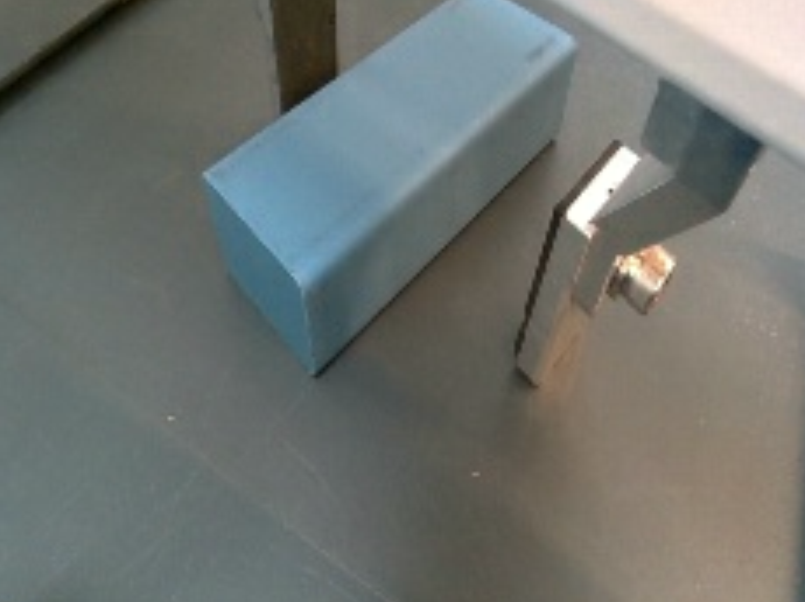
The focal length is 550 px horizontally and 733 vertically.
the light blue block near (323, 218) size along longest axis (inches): 3.9
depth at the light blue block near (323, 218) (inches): 4.8
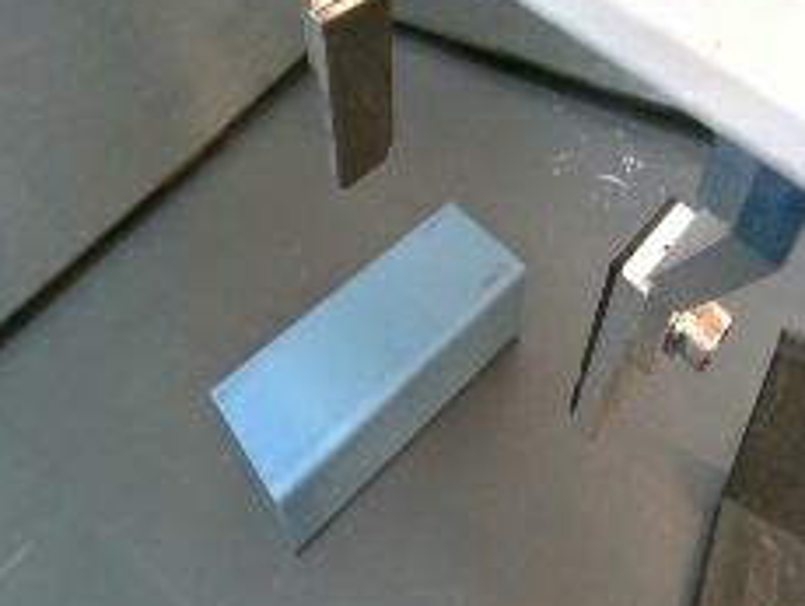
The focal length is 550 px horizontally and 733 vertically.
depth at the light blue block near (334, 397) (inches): 6.4
